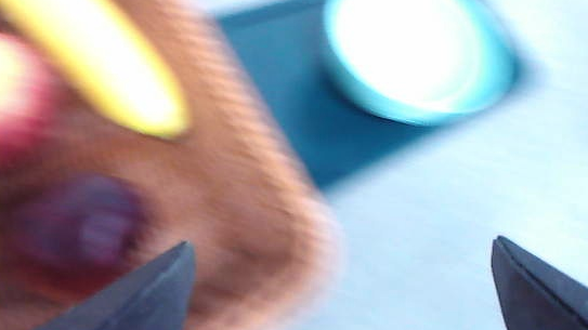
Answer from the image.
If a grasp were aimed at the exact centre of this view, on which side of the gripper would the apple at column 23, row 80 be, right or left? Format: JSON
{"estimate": "left"}

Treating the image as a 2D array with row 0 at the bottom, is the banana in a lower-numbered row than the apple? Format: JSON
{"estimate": "no"}

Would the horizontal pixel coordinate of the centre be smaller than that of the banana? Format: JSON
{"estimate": "no"}

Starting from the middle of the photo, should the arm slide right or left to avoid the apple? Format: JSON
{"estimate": "right"}

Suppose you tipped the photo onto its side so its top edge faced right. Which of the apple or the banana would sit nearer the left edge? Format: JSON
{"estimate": "the apple"}

